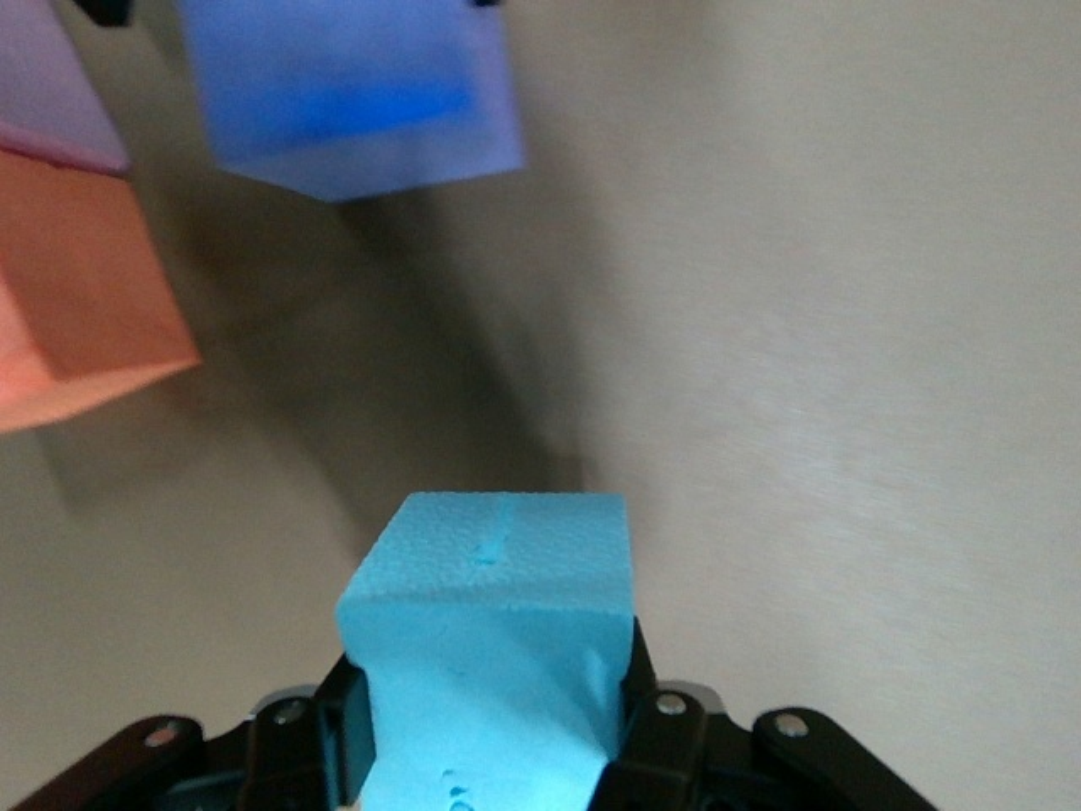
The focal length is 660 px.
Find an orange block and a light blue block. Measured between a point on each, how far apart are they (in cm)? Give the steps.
Orange block: pixel (92, 321), depth ≈ 17.5 cm
Light blue block: pixel (485, 615), depth ≈ 12.2 cm
Difference in the image plane ≈ 12.8 cm
Depth difference = 17.5 - 12.2 = 5.3 cm
Total distance = √(difference in the image plane² + depth difference²) = √(12.8² + 5.3²) = 13.9 cm
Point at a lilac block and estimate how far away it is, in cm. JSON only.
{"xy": [54, 119], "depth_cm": 18.4}
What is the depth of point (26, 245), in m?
0.16
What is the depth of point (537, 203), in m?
0.19
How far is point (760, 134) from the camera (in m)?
0.18
